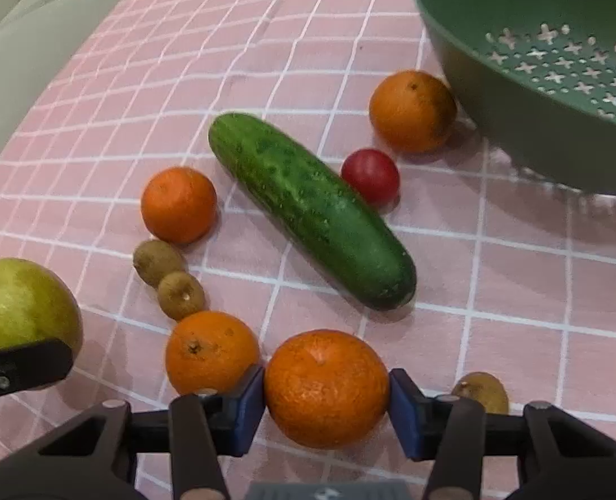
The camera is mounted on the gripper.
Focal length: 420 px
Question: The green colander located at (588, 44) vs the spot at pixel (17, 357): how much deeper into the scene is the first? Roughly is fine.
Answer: Just about 4 inches.

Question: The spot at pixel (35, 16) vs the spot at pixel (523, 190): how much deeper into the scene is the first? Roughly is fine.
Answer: Just about 17 inches.

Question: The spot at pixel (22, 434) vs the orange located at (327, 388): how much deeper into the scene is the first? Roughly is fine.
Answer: Just about 4 inches.

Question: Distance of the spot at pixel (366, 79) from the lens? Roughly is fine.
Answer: Depth: 10 inches.

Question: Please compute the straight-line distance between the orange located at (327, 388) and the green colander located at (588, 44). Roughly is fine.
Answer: About 11 inches apart.

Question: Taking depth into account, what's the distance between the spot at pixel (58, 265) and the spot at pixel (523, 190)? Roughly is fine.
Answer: ~12 inches

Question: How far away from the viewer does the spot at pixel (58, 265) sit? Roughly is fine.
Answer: 11 inches, roughly.

